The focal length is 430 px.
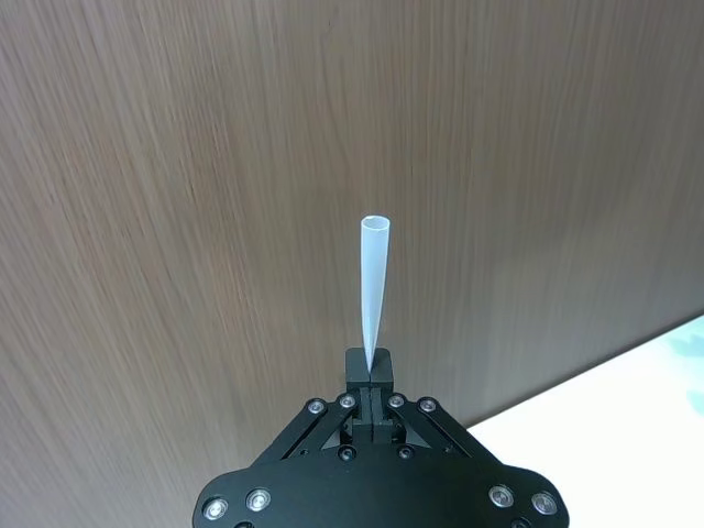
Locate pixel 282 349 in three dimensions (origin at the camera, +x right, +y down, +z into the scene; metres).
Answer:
(-0.049, 0.060, 0.311)

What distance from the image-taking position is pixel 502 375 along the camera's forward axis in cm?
44.9

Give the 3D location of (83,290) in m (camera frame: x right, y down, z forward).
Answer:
(-0.147, 0.014, 0.235)

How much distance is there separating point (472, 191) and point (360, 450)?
0.239 meters

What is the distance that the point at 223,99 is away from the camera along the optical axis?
8.93 inches

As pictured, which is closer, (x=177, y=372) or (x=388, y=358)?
(x=388, y=358)

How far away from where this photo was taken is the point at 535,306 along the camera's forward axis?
1.389ft

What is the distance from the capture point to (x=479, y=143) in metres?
0.312

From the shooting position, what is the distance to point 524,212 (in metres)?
0.361

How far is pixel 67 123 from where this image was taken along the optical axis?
0.661 feet

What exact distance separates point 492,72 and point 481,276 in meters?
0.162

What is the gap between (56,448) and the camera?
26.6 centimetres

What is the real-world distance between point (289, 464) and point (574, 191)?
0.351 meters

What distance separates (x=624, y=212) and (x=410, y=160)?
0.872 feet

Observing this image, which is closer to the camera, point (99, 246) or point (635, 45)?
point (99, 246)

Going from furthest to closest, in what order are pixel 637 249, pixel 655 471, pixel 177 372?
pixel 637 249 → pixel 655 471 → pixel 177 372

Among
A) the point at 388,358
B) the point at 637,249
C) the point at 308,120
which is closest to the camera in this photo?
the point at 388,358

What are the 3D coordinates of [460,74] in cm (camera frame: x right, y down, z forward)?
(7.2, -12.6, 28.2)

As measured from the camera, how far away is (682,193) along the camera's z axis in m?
0.455

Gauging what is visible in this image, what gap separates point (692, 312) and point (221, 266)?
2.132ft

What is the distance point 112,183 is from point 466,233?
247 mm

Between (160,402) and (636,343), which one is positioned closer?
(160,402)

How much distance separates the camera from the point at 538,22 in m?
0.291
